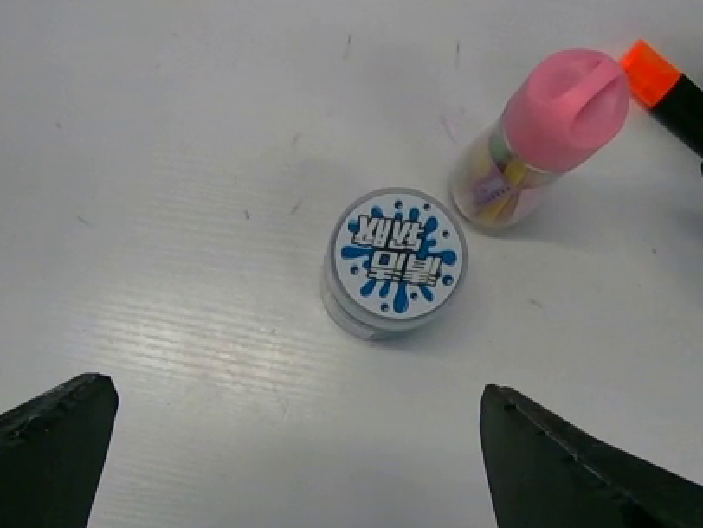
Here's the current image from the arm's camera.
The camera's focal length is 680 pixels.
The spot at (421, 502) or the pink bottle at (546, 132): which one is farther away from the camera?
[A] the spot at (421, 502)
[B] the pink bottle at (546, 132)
[A]
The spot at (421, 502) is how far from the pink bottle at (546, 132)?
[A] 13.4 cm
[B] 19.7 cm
[B]
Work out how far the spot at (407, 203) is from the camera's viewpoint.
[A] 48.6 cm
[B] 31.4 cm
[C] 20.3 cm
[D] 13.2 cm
[B]
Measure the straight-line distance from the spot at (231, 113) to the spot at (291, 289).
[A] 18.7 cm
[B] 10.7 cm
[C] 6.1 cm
[B]
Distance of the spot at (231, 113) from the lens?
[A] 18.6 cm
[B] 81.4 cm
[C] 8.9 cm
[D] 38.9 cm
[D]
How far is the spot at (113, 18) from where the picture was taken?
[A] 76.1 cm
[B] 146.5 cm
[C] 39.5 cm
[C]
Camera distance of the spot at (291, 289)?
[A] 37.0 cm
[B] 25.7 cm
[A]
